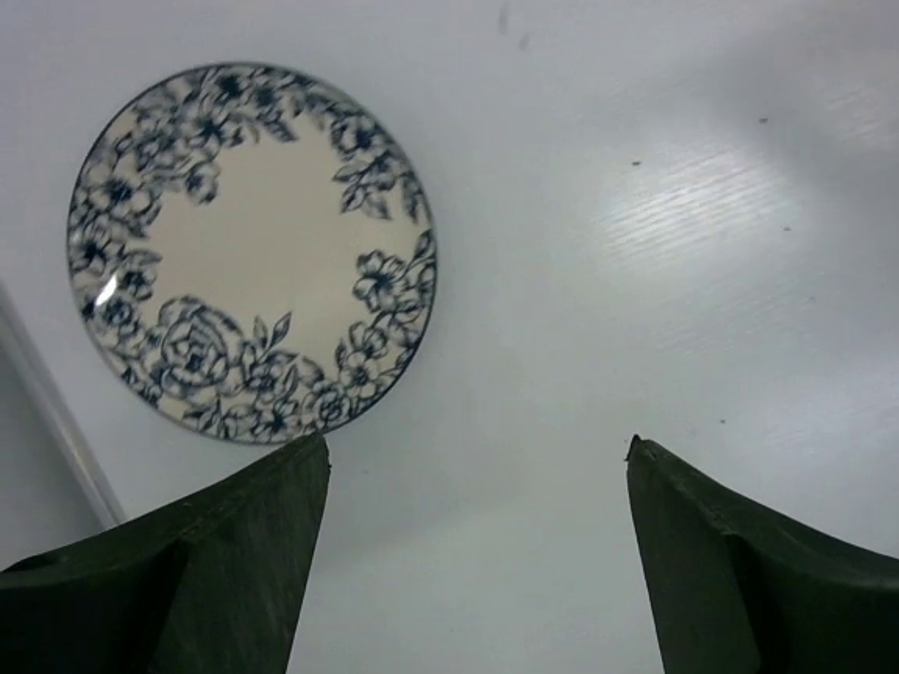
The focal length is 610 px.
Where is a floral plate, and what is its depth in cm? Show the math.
Position in the image: (252, 242)
Endpoints: (75, 297), (429, 206)
Size in pixels = sqrt((429 - 75)^2 + (297 - 206)^2) = 366 px
Actual size: about 21.9 cm
Depth = focal length * actual size / size in pixels = 610 * 21.9 / 366 = 36.5 cm
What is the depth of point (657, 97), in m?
0.347
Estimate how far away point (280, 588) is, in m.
0.117
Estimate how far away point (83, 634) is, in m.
0.062
